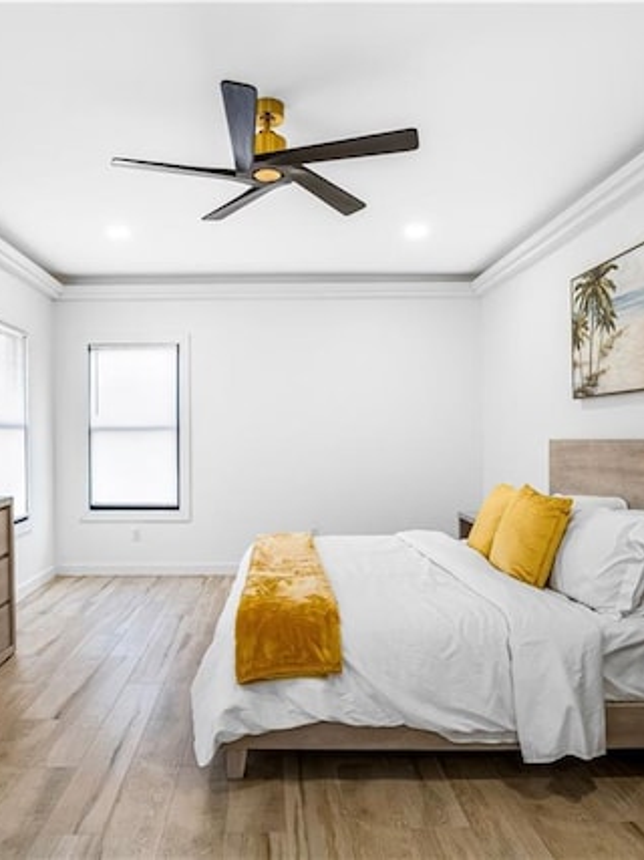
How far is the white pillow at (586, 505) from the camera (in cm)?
309.6
